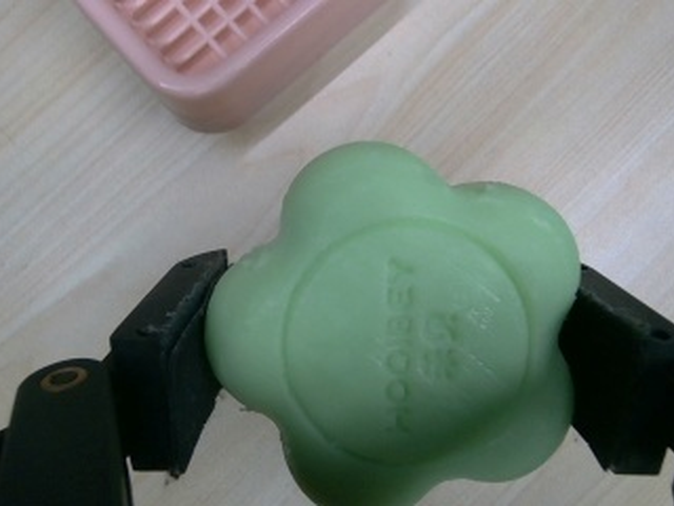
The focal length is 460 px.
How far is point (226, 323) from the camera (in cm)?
7.3
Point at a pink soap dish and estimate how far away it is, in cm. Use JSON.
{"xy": [217, 51], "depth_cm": 16.3}
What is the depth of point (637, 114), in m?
0.186
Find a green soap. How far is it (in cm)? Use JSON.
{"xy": [384, 319], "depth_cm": 7.0}
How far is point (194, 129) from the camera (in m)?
0.176
